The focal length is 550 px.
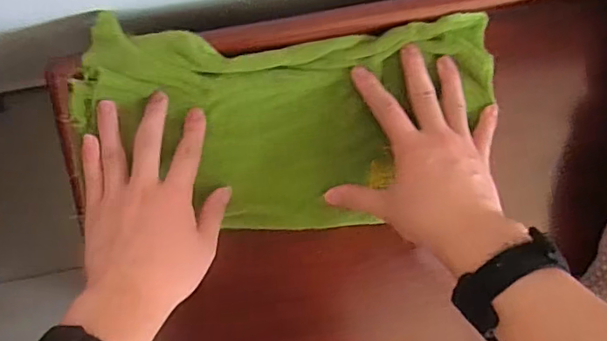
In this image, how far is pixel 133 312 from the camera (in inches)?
13.33

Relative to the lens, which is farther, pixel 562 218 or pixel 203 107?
pixel 562 218

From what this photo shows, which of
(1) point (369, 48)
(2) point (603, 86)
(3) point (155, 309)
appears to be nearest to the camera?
(3) point (155, 309)

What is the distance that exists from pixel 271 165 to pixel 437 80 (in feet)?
0.498

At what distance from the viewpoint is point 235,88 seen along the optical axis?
429 millimetres

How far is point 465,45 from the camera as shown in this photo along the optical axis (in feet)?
1.463

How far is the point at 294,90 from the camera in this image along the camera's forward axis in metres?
0.439

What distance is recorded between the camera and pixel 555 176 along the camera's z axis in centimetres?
53.8

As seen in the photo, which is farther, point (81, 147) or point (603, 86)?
point (603, 86)

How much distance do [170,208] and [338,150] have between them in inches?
5.68

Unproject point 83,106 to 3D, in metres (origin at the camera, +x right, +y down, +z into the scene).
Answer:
(-0.167, -0.049, 0.407)

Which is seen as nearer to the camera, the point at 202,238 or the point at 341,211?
the point at 202,238

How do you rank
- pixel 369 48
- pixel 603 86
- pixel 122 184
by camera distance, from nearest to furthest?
1. pixel 122 184
2. pixel 369 48
3. pixel 603 86

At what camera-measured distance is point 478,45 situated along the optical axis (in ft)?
1.495

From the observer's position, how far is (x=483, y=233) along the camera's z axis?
0.361 metres

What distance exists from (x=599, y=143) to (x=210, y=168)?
341 mm

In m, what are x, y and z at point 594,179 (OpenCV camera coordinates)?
(0.258, 0.008, 0.498)

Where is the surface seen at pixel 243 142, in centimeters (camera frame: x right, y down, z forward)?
(-4.9, -2.3, 43.7)

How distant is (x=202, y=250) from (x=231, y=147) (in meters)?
0.089

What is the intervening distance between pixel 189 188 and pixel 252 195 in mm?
62

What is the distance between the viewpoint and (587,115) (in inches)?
19.92

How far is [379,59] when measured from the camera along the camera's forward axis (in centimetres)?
44.3

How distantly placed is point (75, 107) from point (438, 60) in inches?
11.41
